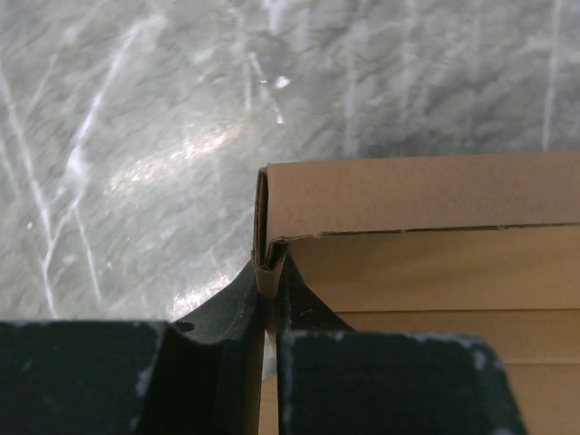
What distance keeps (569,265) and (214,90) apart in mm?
203

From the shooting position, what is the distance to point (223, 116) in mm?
188

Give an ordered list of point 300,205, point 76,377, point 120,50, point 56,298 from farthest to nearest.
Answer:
point 56,298 → point 120,50 → point 300,205 → point 76,377

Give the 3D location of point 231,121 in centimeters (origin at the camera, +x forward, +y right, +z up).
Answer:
(18.9, -3.0, 5.2)

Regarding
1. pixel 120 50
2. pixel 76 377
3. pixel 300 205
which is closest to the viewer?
pixel 76 377

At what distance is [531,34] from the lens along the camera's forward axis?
17.7 cm

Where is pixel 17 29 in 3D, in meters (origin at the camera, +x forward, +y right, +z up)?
(0.181, -0.140, 0.098)

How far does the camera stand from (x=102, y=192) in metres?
0.198

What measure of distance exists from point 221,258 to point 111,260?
0.065m

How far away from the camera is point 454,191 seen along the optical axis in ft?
0.305

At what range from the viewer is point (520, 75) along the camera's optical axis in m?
0.181

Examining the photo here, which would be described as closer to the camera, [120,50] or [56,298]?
[120,50]

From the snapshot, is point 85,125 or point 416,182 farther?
point 85,125

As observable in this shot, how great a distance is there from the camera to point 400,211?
89 mm

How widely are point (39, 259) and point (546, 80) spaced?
11.69 inches

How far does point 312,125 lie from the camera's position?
18.8 centimetres

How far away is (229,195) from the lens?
19.7 cm

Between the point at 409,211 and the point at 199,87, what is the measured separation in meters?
0.140

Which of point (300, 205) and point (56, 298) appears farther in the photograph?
point (56, 298)

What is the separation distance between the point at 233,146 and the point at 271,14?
6.9 centimetres

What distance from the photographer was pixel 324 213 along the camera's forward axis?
0.089 m

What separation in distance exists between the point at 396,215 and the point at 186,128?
0.138 meters

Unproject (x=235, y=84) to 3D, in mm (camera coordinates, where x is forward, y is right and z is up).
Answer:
(185, -28, 71)
